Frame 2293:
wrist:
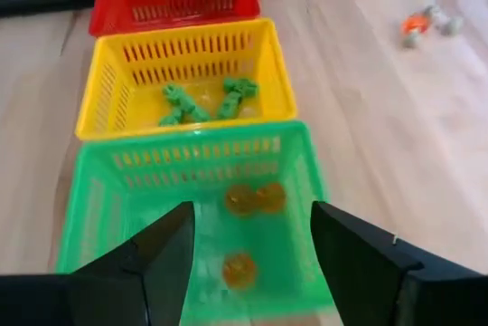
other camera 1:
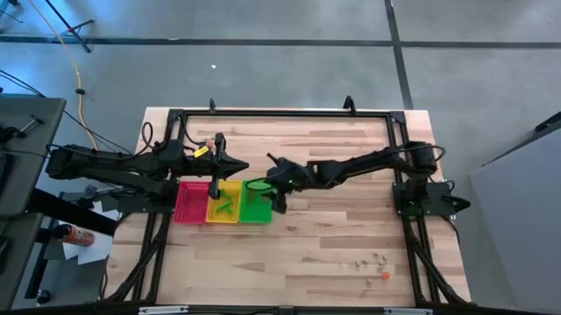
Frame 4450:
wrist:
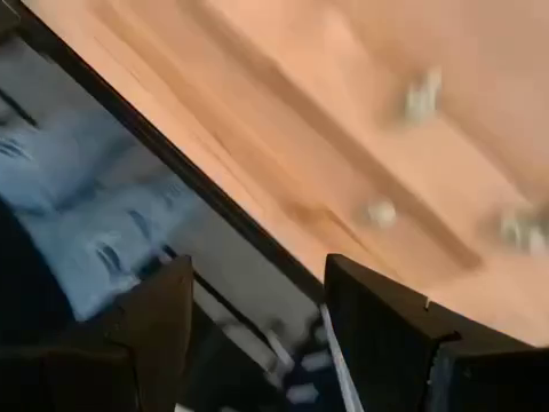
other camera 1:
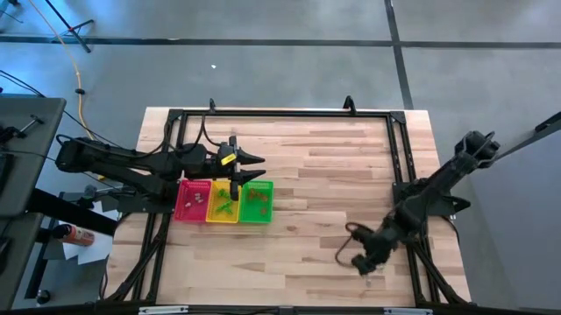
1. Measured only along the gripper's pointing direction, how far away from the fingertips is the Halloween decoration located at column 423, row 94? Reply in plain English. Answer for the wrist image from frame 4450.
Around 63 mm to go.
